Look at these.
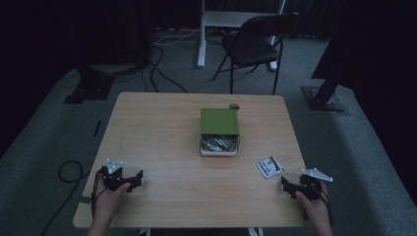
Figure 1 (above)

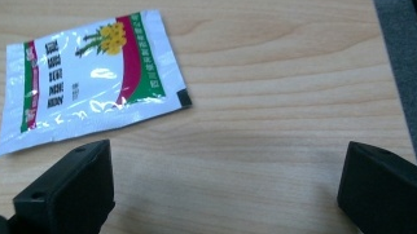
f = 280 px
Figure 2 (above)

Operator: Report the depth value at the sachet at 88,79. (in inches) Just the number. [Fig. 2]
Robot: 5.2
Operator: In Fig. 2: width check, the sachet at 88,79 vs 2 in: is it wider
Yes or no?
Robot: Yes
